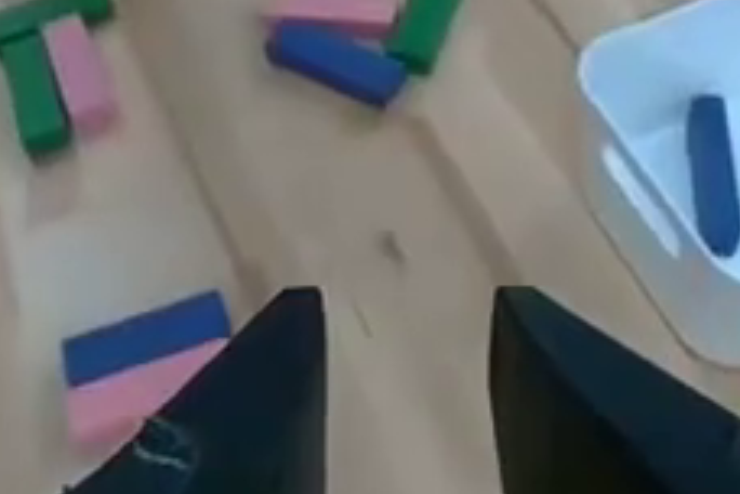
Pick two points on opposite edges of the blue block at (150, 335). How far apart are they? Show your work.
Real size ≈ 7.3 cm
Endpoints: (65, 364), (225, 311)
Apparent size = sqrt((225 - 65)^2 + (364 - 311)^2) = 169 px
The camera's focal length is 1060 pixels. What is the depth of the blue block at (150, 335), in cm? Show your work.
Depth = focal length * real size / apparent size = 1060 * 7.3 / 169 = 45.8 cm
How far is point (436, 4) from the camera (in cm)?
57.4
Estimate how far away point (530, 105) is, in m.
0.544
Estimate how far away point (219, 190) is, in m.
0.530
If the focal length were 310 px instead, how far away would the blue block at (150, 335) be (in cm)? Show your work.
Depth = focal length * real size / apparent size = 310 * 7.3 / 169 = 13.4 cm
